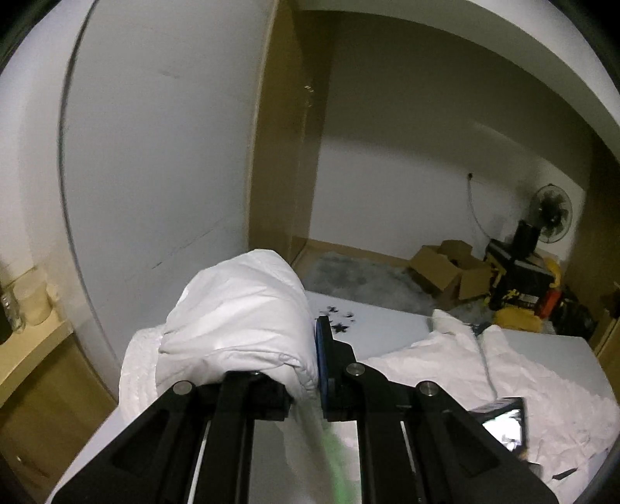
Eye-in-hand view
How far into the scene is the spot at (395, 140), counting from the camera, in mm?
1389
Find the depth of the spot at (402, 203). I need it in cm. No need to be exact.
154
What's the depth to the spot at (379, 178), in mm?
1518
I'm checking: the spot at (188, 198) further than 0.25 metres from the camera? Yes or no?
yes
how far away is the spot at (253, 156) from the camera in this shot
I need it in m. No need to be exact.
0.61
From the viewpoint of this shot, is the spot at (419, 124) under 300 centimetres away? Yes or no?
yes
